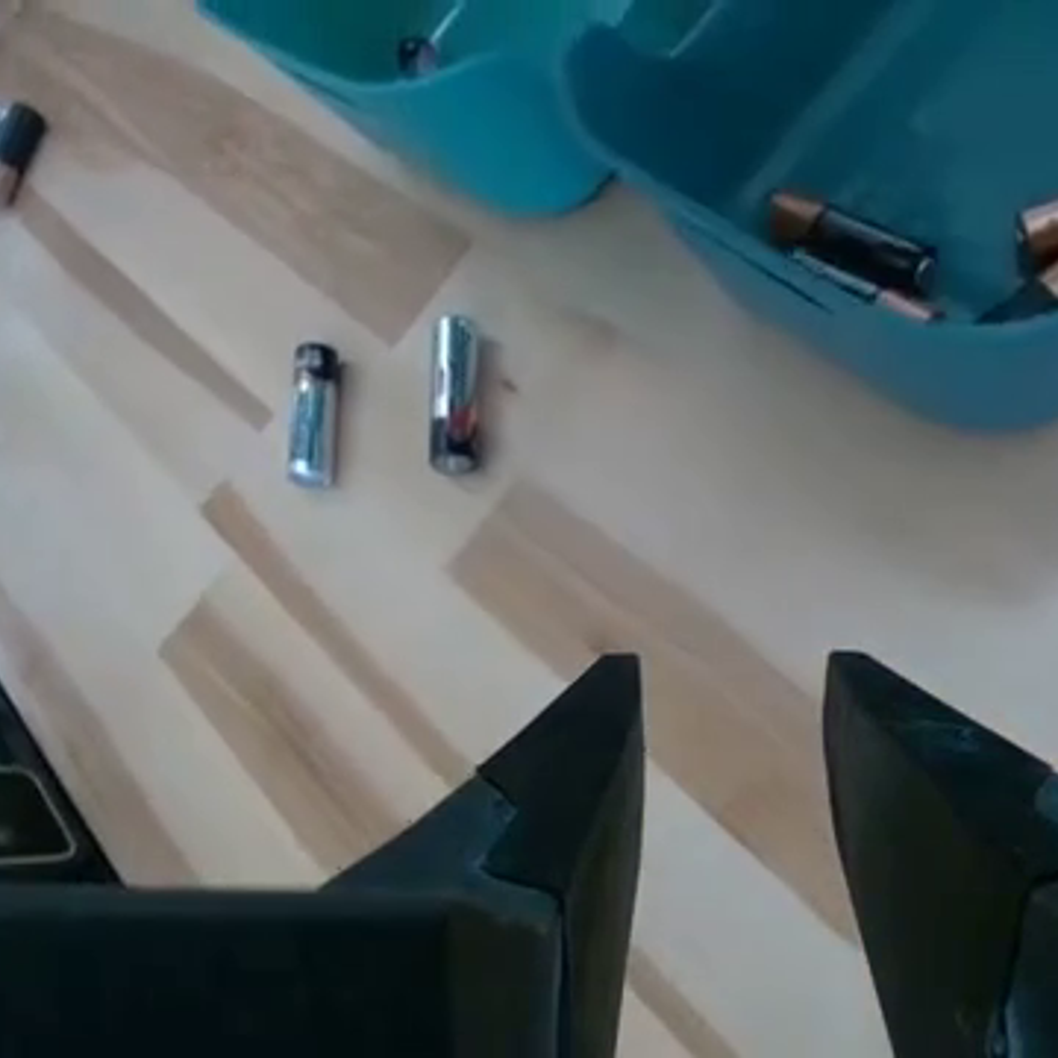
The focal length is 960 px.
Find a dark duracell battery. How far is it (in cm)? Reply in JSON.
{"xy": [853, 245], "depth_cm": 25.3}
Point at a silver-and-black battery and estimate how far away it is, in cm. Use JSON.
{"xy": [318, 365], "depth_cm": 32.1}
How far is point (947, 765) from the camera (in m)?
0.076
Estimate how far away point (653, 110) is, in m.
0.245
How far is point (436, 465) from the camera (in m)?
0.291
